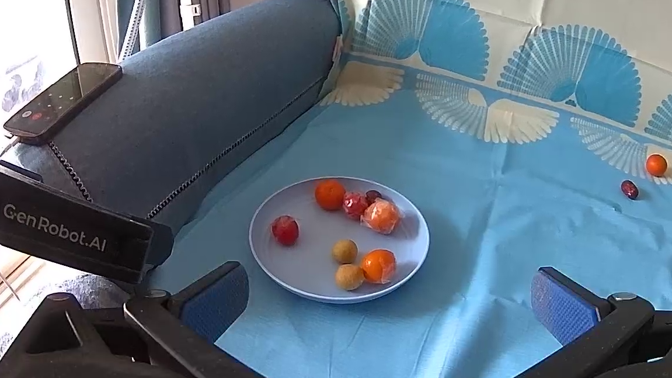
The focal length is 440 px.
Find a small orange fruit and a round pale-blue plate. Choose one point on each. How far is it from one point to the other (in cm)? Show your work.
Small orange fruit: at (379, 265), depth: about 42.9 cm
Round pale-blue plate: at (305, 268), depth: about 45.1 cm
Gap across the image: about 8.1 cm
Depth gap = 45.1 - 42.9 = 2.2 cm
Straight-line distance = sqrt(gap across the image^2 + depth gap^2) = sqrt(8.1^2 + 2.2^2) = 8.4 cm
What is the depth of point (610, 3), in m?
0.673
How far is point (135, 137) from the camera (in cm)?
41.2
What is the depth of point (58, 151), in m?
0.340
